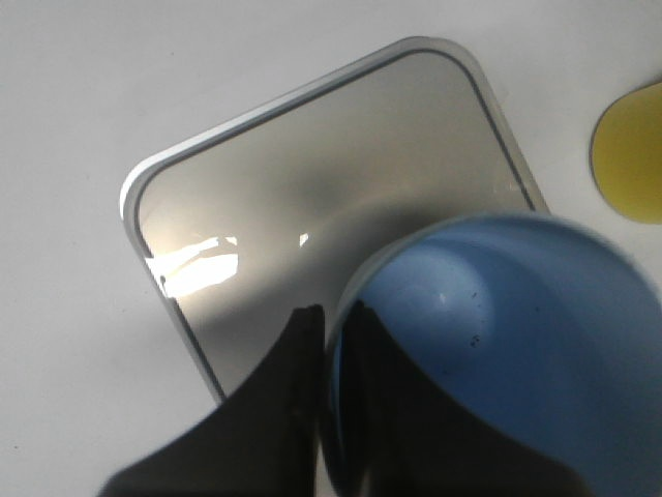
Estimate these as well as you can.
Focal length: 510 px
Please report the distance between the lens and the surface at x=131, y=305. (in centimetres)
I'd say 20.5 cm.

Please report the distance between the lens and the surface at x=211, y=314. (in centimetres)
I'd say 17.4 cm.

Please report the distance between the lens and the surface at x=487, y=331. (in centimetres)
I'd say 18.1 cm.

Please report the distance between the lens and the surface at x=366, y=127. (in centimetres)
I'd say 18.1 cm.

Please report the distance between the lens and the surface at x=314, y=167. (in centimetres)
I'd say 17.9 cm.

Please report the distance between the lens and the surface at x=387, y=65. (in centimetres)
I'd say 18.4 cm.

